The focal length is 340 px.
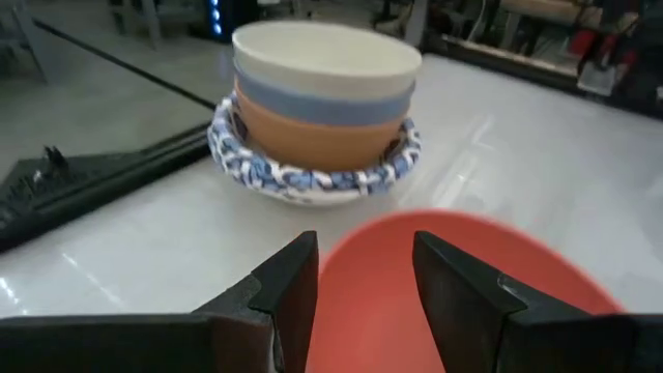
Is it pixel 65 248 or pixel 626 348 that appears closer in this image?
pixel 626 348

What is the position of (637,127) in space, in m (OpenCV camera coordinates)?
(0.468, -0.091, 0.513)

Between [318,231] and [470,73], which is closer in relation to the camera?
[318,231]

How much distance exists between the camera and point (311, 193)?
0.783 feet

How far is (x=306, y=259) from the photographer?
84 millimetres

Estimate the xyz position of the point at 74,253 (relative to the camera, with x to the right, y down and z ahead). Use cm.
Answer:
(-19.4, 5.0, 24.8)

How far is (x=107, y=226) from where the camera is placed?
26.9 cm

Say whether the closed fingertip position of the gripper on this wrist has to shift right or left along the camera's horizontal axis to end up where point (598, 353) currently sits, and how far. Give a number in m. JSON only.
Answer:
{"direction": "right", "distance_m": 0.021}

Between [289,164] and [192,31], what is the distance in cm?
311.0

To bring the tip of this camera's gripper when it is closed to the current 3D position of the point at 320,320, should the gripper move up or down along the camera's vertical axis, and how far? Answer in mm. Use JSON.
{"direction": "down", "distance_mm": 45}

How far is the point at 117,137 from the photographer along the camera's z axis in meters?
1.482

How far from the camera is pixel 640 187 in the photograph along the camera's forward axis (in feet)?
1.241

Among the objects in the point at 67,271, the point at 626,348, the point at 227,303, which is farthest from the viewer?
the point at 67,271

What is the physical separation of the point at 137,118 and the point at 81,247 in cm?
162.4

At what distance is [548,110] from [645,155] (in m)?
0.143

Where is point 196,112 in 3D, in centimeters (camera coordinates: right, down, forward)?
(-71.9, -38.8, 174.0)

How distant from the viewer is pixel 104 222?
0.895ft

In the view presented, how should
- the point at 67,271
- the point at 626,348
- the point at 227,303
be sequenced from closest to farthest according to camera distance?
the point at 626,348, the point at 227,303, the point at 67,271

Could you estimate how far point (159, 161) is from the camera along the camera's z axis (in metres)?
0.317

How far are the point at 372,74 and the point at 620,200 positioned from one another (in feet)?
1.057

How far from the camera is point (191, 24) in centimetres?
277.4

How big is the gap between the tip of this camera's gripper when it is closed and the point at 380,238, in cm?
9.5

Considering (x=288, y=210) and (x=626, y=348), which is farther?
(x=288, y=210)

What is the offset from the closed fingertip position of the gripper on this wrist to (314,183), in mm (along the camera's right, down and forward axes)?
(-24, -21, 126)

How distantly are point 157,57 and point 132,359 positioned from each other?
2730mm

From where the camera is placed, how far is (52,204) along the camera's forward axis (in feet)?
0.854

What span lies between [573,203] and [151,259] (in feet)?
1.309
